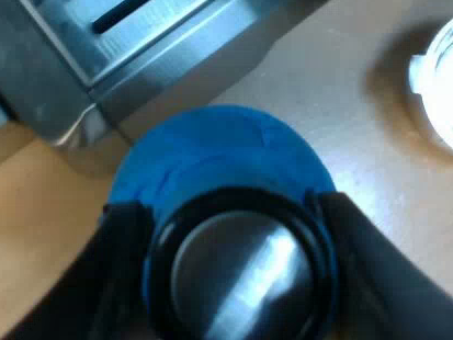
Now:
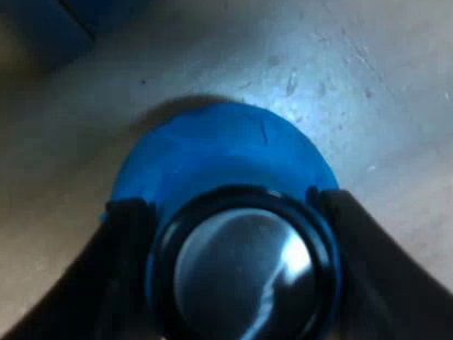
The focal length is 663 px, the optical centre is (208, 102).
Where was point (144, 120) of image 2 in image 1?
hidden
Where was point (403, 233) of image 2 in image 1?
hidden
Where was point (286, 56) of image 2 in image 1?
hidden
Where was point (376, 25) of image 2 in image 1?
[310, 142]
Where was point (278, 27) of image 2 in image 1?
hidden
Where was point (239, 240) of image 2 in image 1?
moved
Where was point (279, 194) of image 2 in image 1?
moved
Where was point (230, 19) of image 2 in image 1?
hidden
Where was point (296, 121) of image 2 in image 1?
hidden
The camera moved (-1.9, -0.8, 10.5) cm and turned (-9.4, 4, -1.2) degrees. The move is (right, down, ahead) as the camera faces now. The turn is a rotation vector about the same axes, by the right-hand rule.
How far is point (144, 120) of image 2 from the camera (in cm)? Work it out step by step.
In image 1: hidden, so can't triangulate
Depth by eye ≈ 15.7 cm
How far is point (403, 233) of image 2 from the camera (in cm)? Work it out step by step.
In image 1: hidden, so can't triangulate
Depth by eye ≈ 16.5 cm
